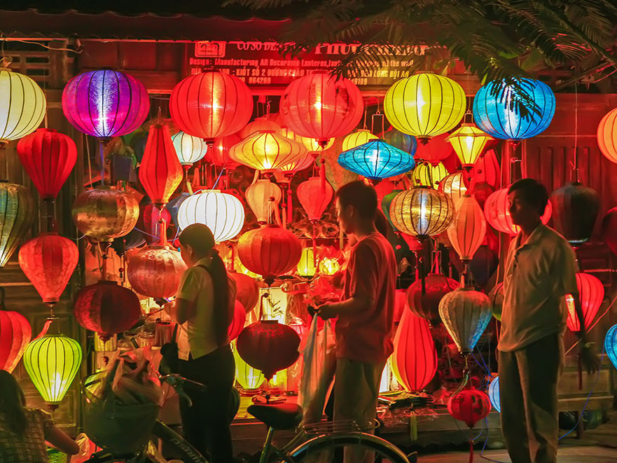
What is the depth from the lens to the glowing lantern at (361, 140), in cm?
696.1
